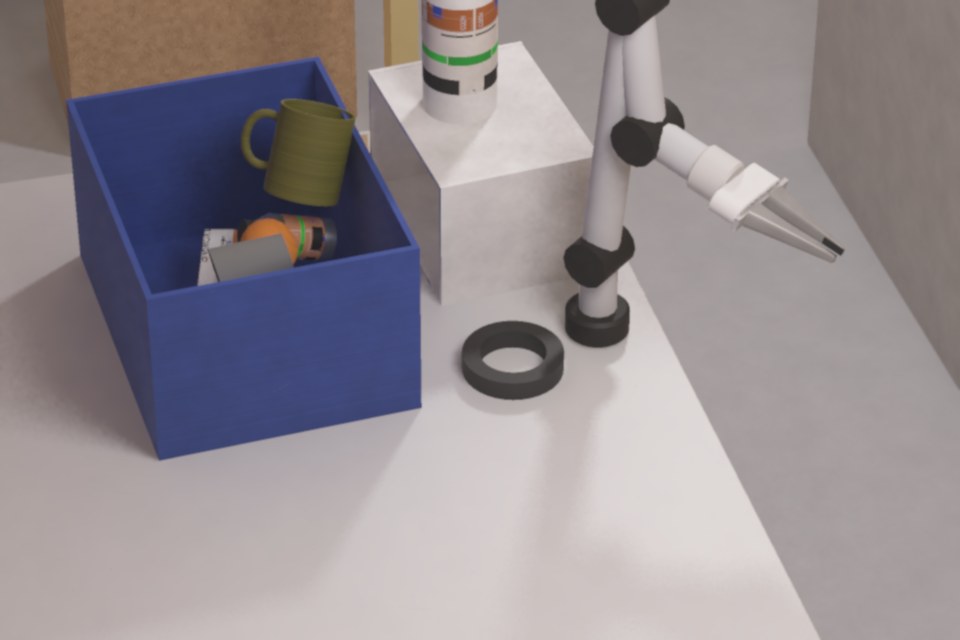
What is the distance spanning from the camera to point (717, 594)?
3.303 metres

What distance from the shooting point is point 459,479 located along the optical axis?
344.9 centimetres

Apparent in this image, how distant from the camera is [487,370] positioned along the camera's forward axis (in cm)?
356.3

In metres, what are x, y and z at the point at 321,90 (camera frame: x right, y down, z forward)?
(-0.184, -0.267, 3.704)

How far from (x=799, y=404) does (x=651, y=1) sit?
150.5cm

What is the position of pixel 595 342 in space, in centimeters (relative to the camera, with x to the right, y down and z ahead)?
(13.1, 2.6, 362.5)

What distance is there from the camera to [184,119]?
3.701m

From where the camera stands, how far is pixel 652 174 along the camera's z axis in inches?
205.87

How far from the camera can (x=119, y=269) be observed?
3.488m

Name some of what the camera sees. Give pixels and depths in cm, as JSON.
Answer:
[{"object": "cup", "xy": [250, 257], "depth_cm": 347.3}, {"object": "mug", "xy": [304, 151], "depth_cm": 356.1}]

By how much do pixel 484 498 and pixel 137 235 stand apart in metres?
0.615

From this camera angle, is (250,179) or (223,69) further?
(223,69)

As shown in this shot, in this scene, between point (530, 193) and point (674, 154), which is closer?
point (674, 154)

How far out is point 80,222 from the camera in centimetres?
371.9

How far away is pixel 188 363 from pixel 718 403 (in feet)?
4.932

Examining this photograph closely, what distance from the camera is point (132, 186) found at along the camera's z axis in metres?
3.733

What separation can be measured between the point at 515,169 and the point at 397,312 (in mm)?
269

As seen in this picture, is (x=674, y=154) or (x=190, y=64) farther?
(x=190, y=64)
